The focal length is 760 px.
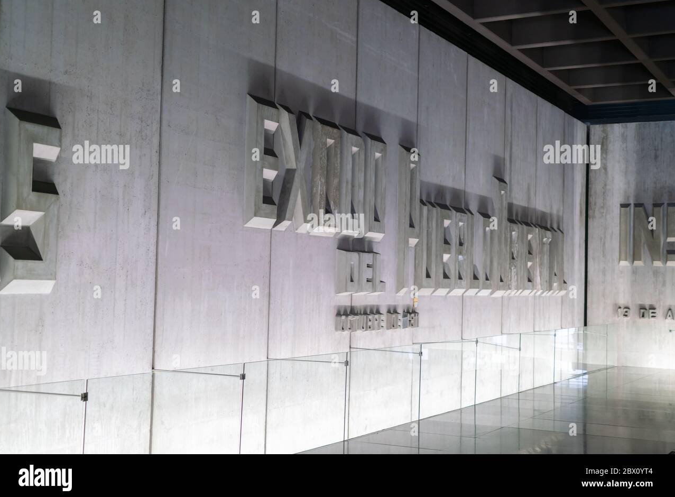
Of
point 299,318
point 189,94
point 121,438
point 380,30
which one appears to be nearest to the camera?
point 121,438

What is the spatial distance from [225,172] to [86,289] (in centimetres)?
173

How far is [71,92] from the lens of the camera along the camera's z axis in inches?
202

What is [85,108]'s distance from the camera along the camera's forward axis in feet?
17.1

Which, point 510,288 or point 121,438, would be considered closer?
point 121,438

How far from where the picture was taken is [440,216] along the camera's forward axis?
992 centimetres

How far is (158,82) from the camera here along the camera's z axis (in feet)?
19.1

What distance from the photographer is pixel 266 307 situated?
23.0 feet

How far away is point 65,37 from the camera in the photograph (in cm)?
507

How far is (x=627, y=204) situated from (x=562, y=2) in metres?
7.41

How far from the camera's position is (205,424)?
16.6 ft

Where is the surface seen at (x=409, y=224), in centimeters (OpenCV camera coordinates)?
(87, -28, 919)

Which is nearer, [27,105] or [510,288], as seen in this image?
[27,105]

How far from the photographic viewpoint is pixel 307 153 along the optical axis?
23.8 feet

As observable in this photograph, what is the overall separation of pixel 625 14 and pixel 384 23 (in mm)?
3330

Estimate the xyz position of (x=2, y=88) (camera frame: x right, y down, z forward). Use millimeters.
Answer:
(-2062, -985, 4687)

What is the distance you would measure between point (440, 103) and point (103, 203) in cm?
595

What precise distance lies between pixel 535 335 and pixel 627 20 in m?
4.26

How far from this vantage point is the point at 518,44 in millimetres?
10609

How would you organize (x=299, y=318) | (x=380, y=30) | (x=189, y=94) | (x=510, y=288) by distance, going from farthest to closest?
(x=510, y=288)
(x=380, y=30)
(x=299, y=318)
(x=189, y=94)

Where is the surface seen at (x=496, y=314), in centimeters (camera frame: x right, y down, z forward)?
(247, 102, 1184)

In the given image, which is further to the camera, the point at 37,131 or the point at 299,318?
the point at 299,318

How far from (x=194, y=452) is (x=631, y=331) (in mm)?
12732
